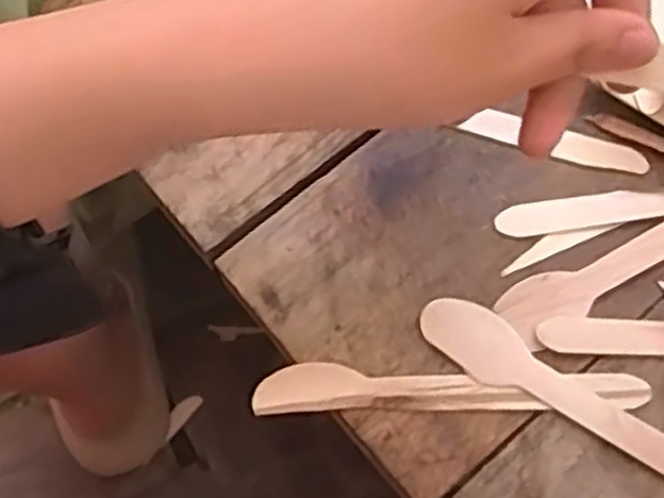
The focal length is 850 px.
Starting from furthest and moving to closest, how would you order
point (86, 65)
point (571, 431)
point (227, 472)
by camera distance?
point (227, 472), point (571, 431), point (86, 65)

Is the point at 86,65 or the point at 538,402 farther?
the point at 538,402

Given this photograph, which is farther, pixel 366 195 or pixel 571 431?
pixel 366 195

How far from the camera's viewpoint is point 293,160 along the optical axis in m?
0.38

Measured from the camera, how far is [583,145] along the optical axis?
1.249ft

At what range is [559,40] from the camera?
244mm

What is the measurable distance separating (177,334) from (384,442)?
47.2 centimetres

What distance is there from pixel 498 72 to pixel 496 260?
0.469ft

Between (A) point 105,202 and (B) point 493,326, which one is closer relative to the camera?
(B) point 493,326

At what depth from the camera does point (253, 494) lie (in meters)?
0.71

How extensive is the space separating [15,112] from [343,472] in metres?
0.54

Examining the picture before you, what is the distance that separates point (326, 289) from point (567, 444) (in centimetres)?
11.4

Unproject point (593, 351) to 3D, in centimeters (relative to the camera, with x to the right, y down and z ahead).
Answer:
(10.5, 4.1, 34.5)

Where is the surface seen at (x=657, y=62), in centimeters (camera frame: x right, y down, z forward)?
(9.9, -5.7, 26.1)

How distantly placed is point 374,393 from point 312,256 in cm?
6.4

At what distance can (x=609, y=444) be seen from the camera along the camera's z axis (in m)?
0.33

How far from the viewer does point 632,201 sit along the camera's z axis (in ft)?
1.21

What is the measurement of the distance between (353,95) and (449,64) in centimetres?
2.7

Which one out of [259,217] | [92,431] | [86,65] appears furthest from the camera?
[92,431]

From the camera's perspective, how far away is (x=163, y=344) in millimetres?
775

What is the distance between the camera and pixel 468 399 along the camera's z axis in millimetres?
338

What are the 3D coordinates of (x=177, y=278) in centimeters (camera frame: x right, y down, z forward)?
(-13.9, 2.6, 76.7)

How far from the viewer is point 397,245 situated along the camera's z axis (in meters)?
0.36
